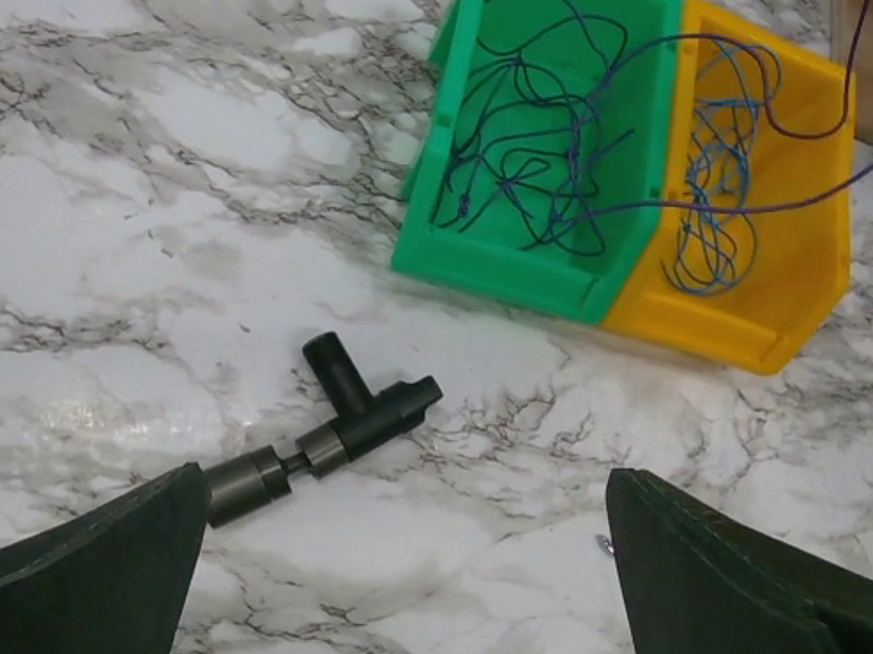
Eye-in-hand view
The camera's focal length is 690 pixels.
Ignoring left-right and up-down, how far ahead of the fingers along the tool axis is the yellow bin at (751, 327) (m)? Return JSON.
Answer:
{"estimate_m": 0.203}
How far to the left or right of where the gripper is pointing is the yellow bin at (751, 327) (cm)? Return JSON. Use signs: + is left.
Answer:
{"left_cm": -18.4}
